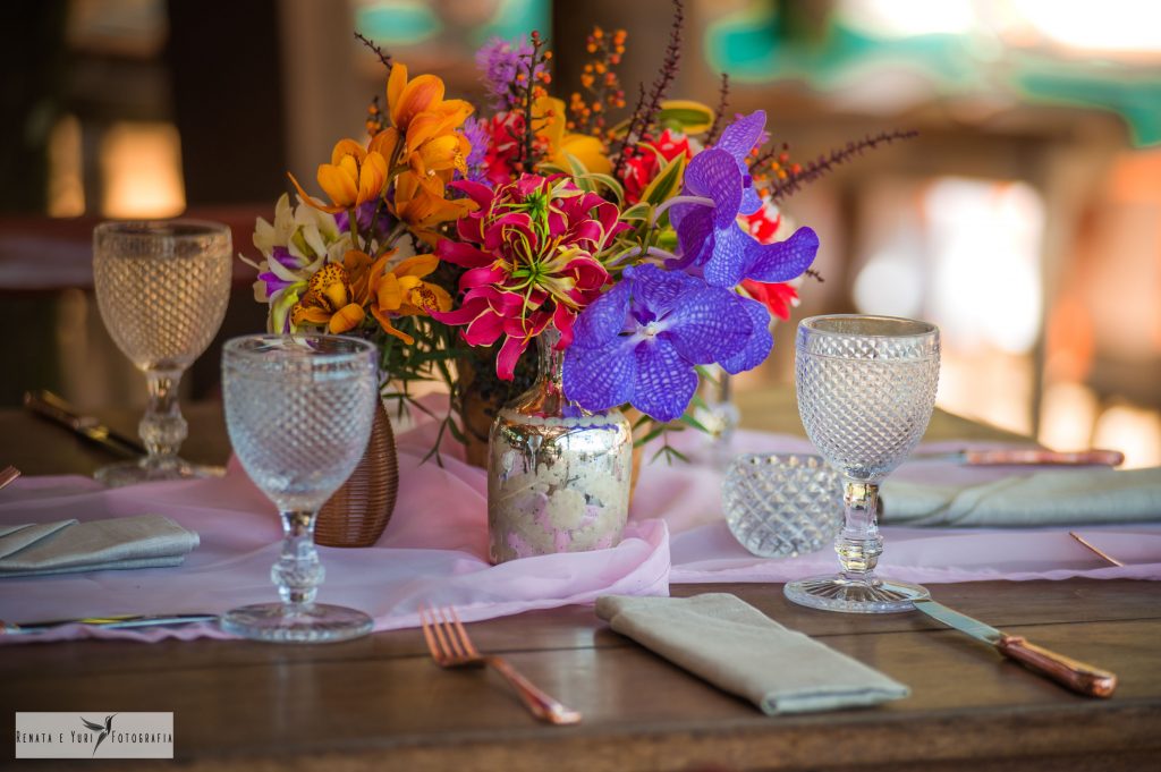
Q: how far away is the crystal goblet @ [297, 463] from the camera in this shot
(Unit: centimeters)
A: It's 105.7 centimeters away.
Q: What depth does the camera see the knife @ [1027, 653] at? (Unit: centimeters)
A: 106.8 centimeters.
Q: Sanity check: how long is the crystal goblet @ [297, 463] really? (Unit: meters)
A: About 0.154 meters, I think.
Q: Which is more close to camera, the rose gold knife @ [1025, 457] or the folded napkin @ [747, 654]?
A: the folded napkin
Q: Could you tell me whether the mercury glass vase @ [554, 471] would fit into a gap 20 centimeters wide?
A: Yes.
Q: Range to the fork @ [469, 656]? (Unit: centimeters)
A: The fork @ [469, 656] sits about 104.4 centimeters away.
